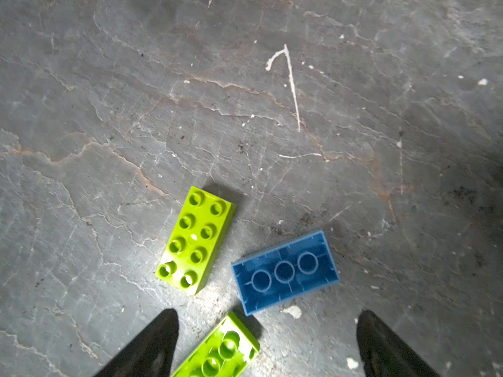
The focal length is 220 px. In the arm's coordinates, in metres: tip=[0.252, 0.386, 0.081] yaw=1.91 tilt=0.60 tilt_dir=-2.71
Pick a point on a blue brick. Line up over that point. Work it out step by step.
Blue brick: pixel (284, 271)
Spot straight below the gripper: (272, 288)
Offset right in the image ≈ 0.009 m
Offset up in the image ≈ 0.010 m
Image right, in the arm's axes = (cos(yaw), sin(yaw)) = (cos(1.91), sin(1.91)) = (-0.333, 0.943)
Image up, in the arm's axes = (-sin(yaw), cos(yaw)) = (-0.943, -0.333)
Move = offset right × image right + offset up × image up = 0.009 × (-0.333, 0.943) + 0.010 × (-0.943, -0.333) = (-0.012, 0.005) m
Target = tip + move = (0.252, 0.386) + (-0.012, 0.005) = (0.240, 0.391) m
Distance to move = √((-0.012)² + 0.005²) = 0.013 m
Lined up before the move (within 0.02 m)? 0.013 < 0.02, so yes
